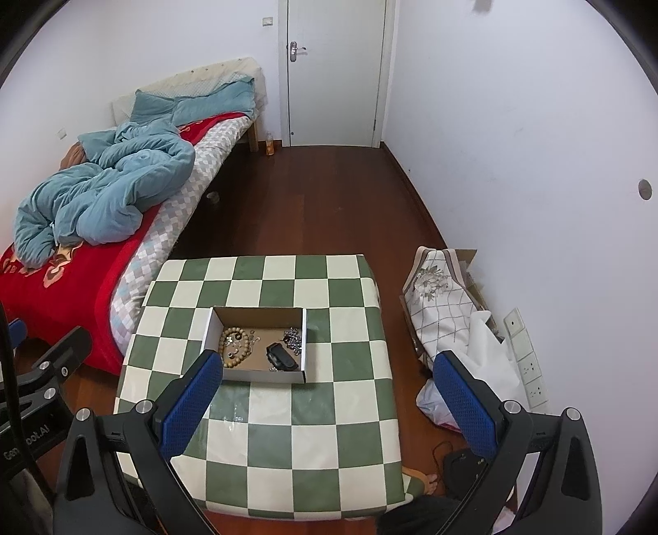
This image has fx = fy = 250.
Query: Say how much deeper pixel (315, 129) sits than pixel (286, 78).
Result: 0.44 metres
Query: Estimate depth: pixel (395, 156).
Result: 1.93 metres
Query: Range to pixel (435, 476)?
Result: 0.63 metres
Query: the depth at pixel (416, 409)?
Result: 0.81 metres
